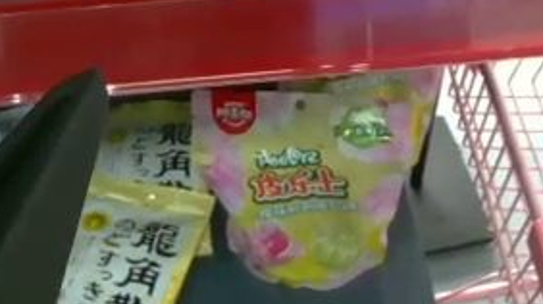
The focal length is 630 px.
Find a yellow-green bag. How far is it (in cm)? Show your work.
Position in the image: (305, 177)
Edge pixels: (213, 186), (401, 193)
Size in the image = sqrt((401 - 213)^2 + (193 - 186)^2) = 188 px
Physical size ≈ 15.5 cm
Depth = focal length * physical size / size in the image = 630 * 15.5 / 188 = 51.9 cm
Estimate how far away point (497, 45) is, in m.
0.250
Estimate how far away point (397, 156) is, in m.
0.500
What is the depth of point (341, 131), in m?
0.485
